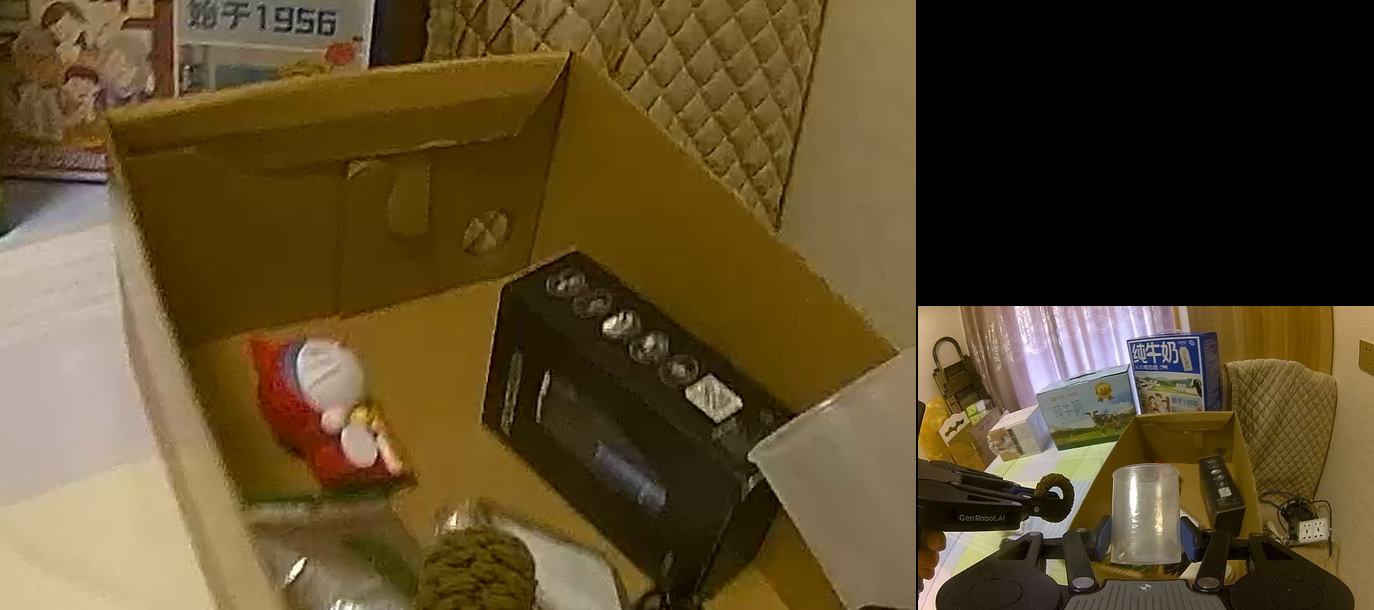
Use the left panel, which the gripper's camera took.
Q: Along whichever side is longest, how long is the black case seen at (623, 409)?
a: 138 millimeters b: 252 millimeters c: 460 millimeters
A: a
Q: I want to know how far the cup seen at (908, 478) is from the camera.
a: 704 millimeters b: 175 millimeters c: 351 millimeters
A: b
